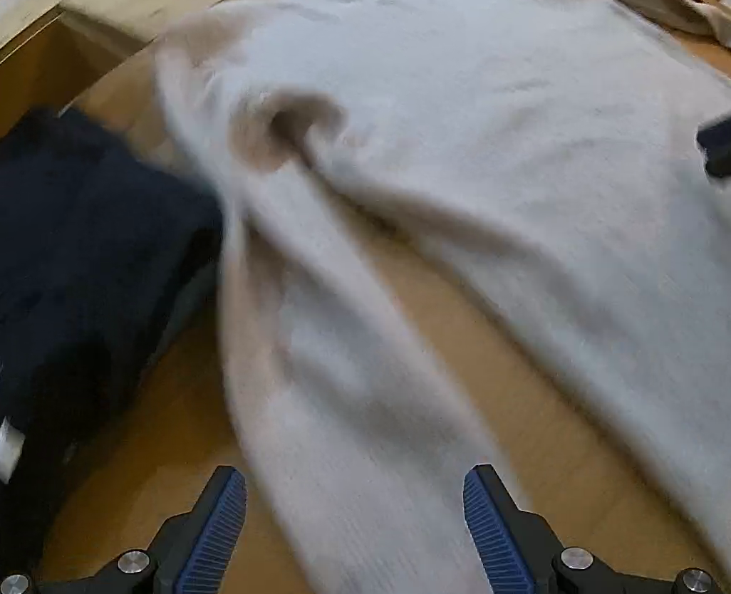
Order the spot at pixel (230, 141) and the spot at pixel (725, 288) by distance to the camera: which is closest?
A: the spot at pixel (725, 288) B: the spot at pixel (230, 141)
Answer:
A
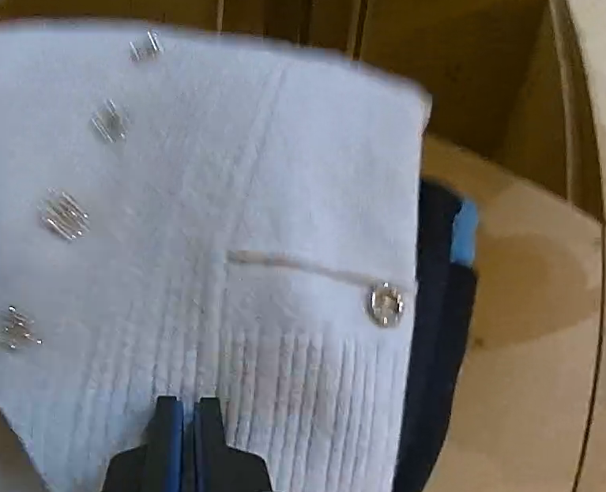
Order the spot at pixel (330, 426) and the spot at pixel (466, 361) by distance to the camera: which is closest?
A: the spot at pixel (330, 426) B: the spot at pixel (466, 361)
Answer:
A
